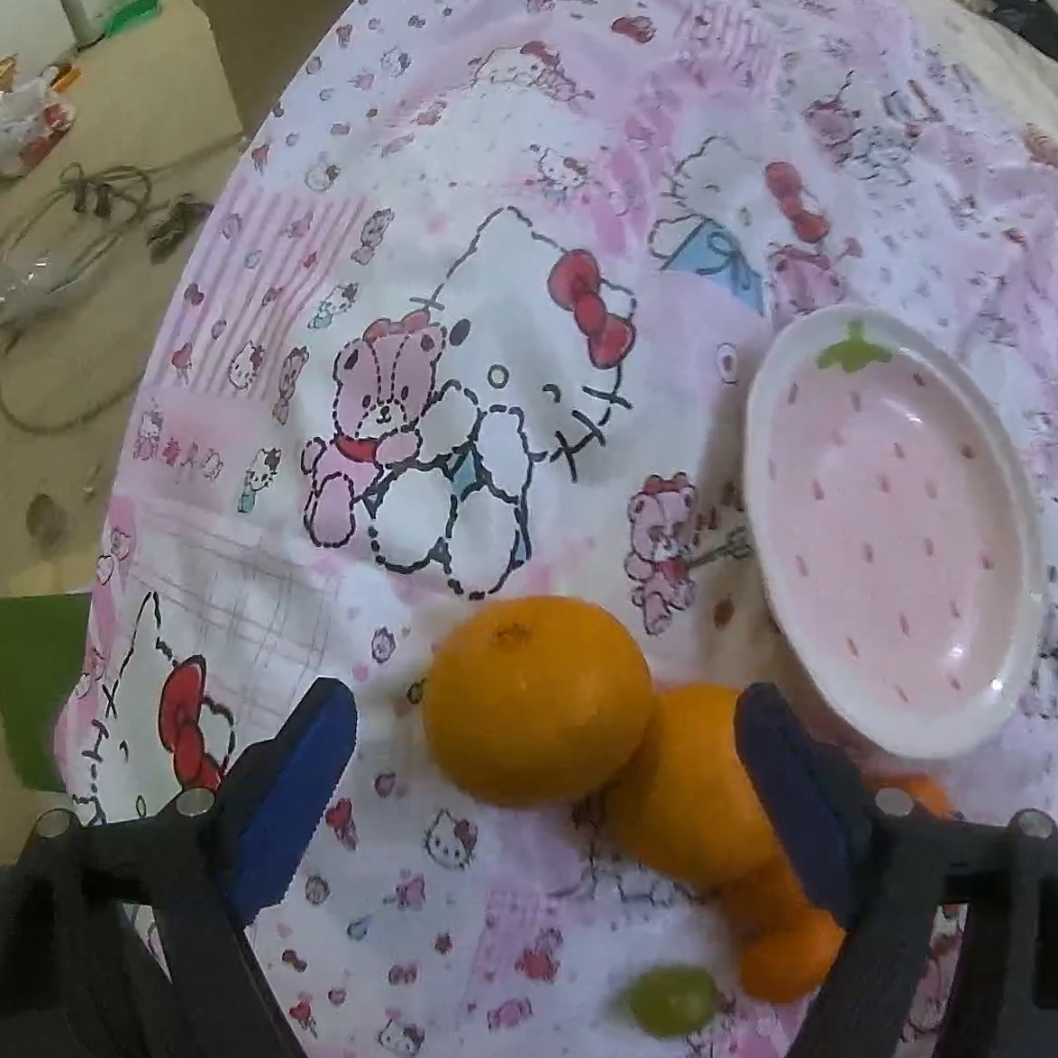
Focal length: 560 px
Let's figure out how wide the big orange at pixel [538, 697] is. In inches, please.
2.4 inches.
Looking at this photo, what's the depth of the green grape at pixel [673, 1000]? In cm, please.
13.5 centimeters.
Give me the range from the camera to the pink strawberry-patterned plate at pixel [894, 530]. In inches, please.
8.5 inches.
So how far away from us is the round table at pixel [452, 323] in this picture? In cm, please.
17.2 centimeters.
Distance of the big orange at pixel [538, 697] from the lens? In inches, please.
5.0 inches.
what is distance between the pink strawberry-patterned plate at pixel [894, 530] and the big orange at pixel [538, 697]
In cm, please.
18.7 centimeters.
